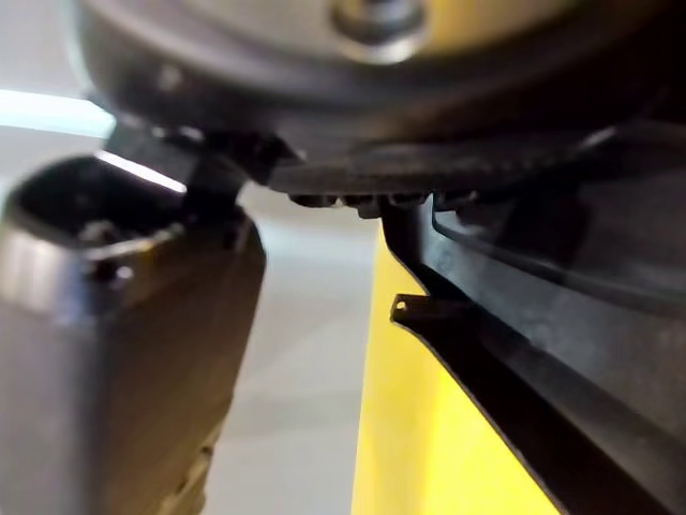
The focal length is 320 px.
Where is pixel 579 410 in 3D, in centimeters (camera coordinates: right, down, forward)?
(6.4, 4.1, 9.0)

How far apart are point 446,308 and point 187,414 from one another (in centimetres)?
10.7

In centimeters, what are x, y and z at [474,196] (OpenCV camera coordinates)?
(3.8, -2.0, 9.9)

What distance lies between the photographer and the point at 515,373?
0.11m

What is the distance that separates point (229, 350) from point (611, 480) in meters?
0.10

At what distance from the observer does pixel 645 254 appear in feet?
0.25

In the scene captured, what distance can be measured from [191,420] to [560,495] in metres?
0.09

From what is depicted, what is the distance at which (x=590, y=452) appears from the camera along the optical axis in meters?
0.08

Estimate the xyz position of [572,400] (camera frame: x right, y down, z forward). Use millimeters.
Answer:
(63, 39, 92)

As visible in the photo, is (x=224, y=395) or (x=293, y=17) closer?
(x=293, y=17)

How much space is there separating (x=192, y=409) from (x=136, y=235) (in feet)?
0.14

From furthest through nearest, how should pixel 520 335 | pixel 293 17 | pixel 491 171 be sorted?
pixel 520 335, pixel 491 171, pixel 293 17

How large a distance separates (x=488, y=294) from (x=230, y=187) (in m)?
0.10

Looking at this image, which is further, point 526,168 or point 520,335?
point 520,335

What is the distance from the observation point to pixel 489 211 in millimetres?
124

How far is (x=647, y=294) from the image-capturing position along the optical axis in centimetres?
7.6

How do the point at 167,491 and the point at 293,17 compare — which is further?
the point at 167,491

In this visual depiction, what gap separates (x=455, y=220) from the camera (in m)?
0.14

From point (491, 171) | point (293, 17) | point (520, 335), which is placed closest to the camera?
point (293, 17)

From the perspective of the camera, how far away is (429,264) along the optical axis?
161 millimetres

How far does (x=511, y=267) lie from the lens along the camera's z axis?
0.12 m

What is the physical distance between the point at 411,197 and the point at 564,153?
1.61 inches

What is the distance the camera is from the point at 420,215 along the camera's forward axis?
0.17 m
